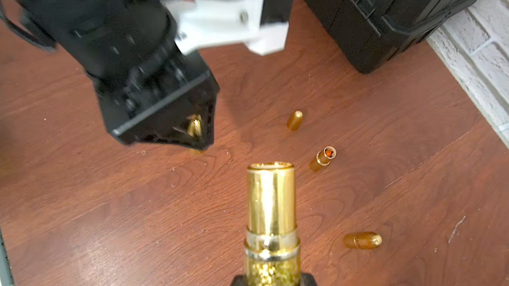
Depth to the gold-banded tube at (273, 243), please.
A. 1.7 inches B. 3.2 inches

B.

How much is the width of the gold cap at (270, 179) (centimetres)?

1.5 centimetres

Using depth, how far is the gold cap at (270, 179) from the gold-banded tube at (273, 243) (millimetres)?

18 millimetres

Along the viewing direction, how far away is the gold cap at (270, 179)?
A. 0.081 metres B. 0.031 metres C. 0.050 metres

A.

